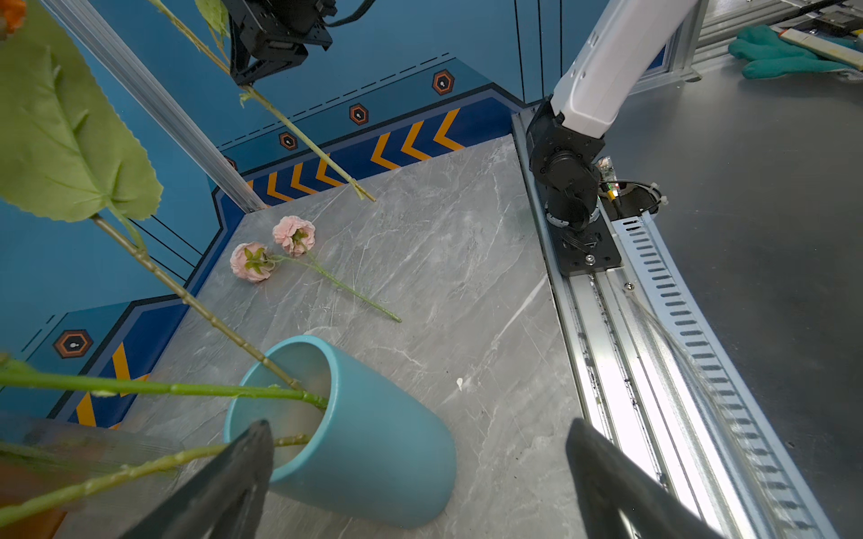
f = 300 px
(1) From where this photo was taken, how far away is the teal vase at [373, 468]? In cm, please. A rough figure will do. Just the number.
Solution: 18
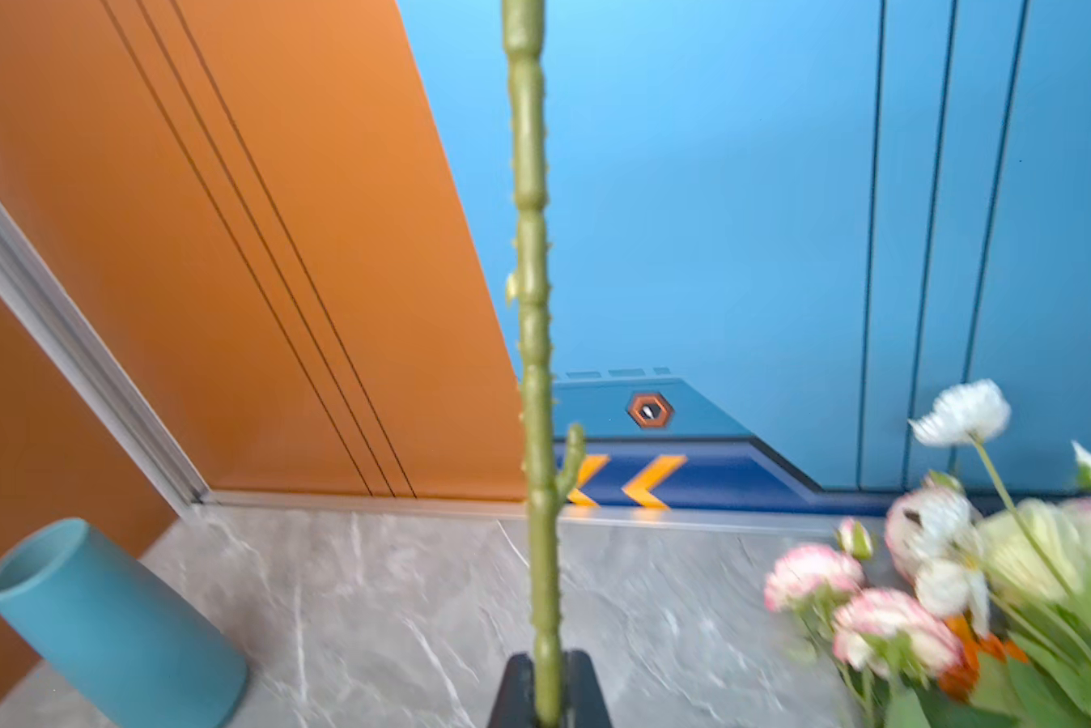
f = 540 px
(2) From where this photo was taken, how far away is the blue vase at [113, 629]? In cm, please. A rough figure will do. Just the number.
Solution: 44
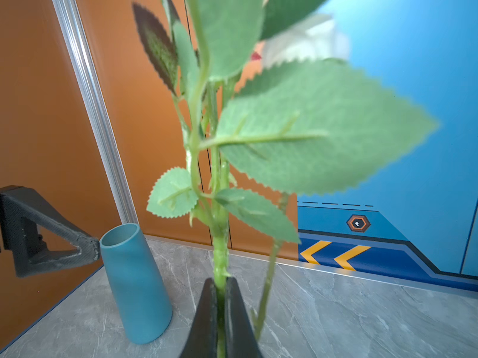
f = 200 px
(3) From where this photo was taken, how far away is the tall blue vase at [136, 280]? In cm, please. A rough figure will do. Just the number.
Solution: 37
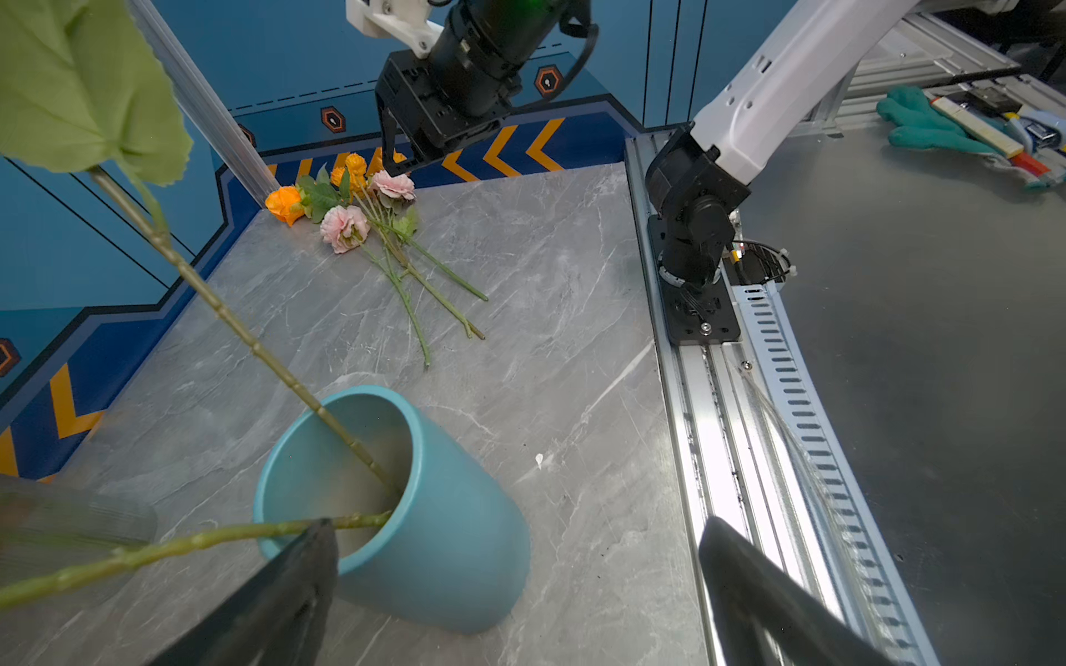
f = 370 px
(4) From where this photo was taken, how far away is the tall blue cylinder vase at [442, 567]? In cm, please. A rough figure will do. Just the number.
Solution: 17
